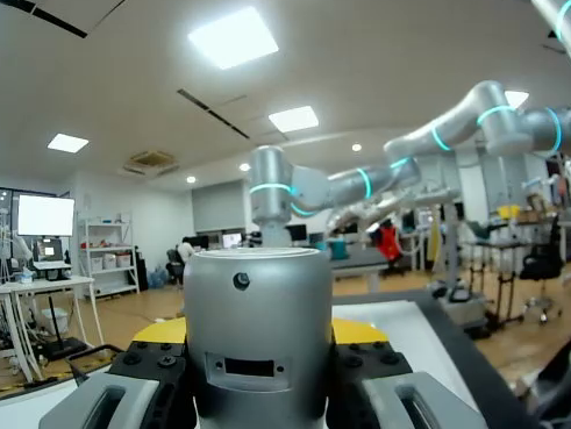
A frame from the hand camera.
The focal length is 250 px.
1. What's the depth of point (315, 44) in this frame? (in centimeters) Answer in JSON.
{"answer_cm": 189.8}
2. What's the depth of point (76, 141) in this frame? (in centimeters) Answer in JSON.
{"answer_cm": 254.1}
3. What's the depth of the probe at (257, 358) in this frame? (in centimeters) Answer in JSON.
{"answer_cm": 6.6}
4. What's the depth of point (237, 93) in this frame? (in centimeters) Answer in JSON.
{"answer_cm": 259.8}
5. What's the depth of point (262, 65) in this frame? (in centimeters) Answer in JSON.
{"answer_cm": 215.0}
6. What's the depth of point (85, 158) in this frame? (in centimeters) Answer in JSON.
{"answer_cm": 322.5}
